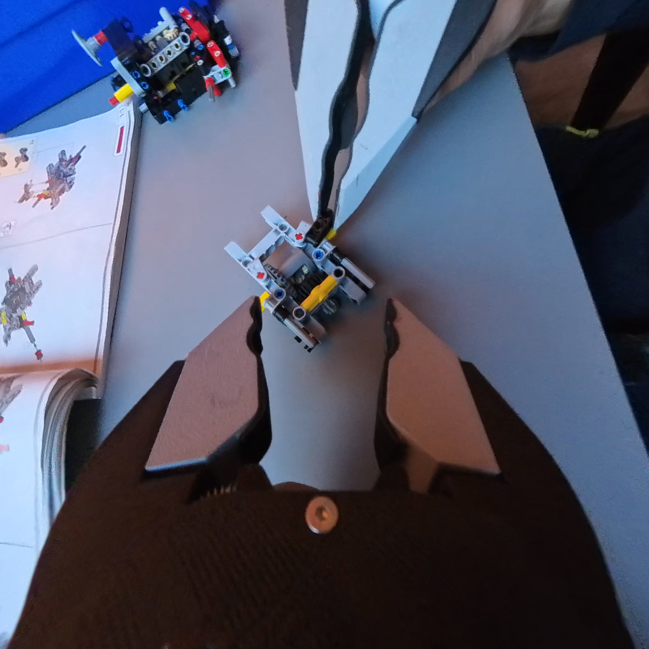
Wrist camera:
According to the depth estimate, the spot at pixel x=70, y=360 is 19.9 cm from the camera.
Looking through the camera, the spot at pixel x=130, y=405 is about 18.5 cm away.
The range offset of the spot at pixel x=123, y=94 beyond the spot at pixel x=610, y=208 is 6.5 cm.
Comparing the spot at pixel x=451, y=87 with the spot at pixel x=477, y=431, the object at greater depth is the spot at pixel x=451, y=87.
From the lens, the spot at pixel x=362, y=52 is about 13.1 cm away.
